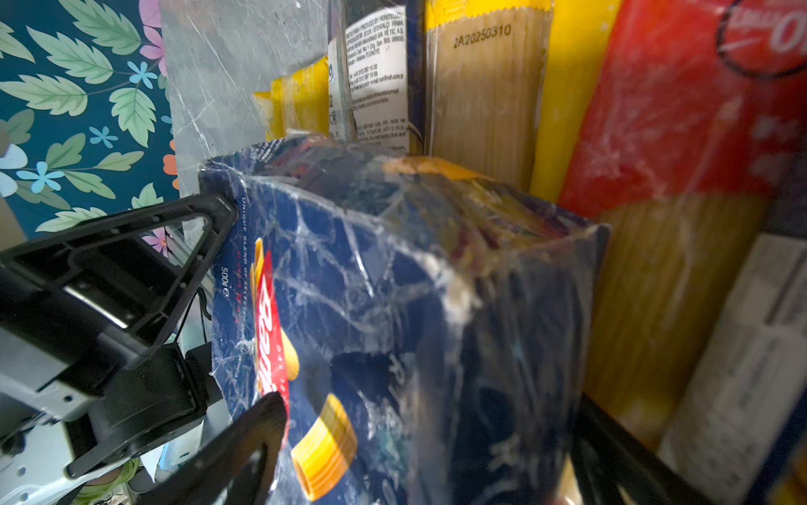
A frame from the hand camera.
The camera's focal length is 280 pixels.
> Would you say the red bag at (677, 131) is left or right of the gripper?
right
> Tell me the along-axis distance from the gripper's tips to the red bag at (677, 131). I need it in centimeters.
around 1.5 cm
